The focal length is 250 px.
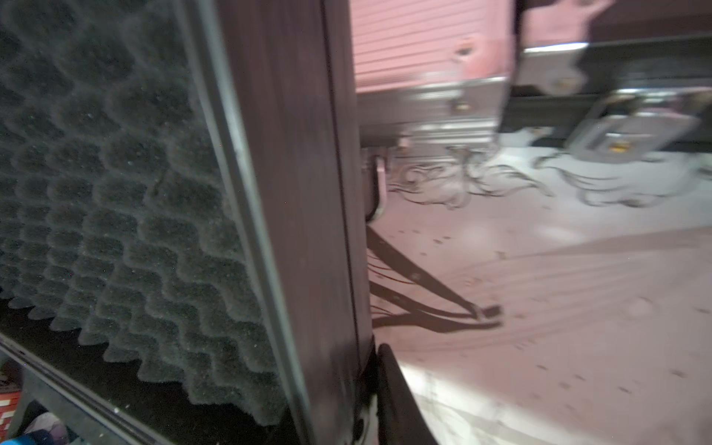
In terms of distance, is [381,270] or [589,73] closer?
[589,73]

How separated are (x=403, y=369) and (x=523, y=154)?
0.411 feet

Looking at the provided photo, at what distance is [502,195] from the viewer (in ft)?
0.441

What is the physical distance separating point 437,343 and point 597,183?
0.107m

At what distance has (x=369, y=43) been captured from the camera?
11.1 centimetres

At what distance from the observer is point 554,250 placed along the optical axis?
12.1 cm

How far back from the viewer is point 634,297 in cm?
10.7

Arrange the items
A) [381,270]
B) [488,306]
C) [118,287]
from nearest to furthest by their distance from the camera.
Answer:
[118,287] → [488,306] → [381,270]

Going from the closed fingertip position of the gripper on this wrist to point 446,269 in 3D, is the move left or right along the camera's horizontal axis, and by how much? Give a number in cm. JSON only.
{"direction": "right", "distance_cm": 5.2}

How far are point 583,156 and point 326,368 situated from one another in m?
0.148

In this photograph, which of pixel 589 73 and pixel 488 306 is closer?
pixel 589 73

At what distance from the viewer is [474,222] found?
13.6 centimetres

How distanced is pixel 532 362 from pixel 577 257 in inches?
1.96

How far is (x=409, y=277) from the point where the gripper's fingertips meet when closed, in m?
0.060

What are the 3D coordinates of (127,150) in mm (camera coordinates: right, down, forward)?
(-61, -18, 69)

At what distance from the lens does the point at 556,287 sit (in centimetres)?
11.7

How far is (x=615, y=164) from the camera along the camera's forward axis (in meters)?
0.120

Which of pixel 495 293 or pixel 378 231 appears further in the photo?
pixel 378 231

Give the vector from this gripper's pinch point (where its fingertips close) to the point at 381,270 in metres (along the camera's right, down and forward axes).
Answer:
(0.018, -0.022, 0.052)

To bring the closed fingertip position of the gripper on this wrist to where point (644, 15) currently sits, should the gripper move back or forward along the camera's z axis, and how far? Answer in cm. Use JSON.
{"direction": "back", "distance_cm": 1.8}

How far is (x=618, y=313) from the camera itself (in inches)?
4.25

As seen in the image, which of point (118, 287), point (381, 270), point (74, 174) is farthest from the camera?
point (381, 270)

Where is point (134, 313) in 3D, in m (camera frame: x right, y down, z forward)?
(-0.089, 0.037, 0.104)

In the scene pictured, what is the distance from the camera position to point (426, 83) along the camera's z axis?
3.80 inches

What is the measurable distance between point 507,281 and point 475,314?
0.022 metres

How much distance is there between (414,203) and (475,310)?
62 mm

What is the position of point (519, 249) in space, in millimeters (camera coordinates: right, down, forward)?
(86, 15, 126)
